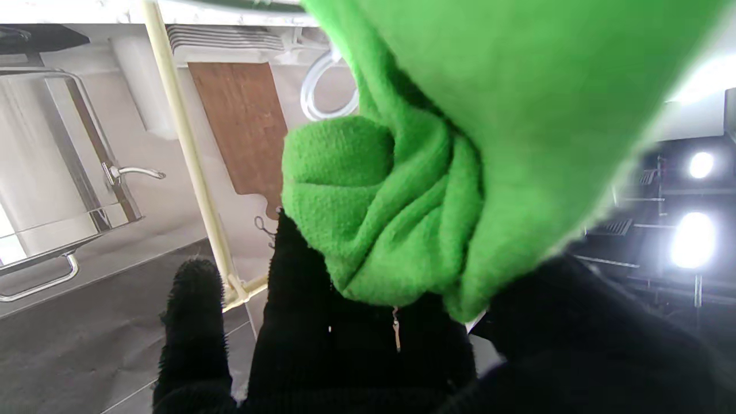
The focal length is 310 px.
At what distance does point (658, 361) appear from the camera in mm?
52

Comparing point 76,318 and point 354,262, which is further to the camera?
point 76,318

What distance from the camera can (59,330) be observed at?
1.321 ft

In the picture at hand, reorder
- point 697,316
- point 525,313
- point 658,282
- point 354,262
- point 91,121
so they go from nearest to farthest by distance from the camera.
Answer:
point 525,313 → point 354,262 → point 91,121 → point 697,316 → point 658,282

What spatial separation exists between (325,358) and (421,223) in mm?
48

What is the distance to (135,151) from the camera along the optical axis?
47.2 centimetres

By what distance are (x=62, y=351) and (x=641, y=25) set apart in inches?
23.54

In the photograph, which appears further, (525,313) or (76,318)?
(76,318)

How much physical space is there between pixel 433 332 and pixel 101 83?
0.580 metres

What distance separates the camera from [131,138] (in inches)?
18.52

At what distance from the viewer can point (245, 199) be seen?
58.7 centimetres

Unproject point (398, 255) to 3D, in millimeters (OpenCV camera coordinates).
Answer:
(10, 12, 83)

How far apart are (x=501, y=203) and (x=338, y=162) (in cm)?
4.2

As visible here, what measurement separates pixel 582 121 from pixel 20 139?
0.592 metres

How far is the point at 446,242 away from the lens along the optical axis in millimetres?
78

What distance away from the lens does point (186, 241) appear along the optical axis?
0.507 meters

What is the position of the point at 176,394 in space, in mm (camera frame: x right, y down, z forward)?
(-51, 51, 87)

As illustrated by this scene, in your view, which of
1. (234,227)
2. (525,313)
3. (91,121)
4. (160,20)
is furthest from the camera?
(234,227)

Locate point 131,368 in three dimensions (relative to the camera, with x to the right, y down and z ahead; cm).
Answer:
(-32.8, 22.6, 44.8)

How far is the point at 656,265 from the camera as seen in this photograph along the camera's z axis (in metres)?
2.922

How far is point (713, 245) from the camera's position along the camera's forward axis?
2757 millimetres

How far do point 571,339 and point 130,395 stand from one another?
23.01 inches

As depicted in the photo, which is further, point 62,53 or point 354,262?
point 62,53
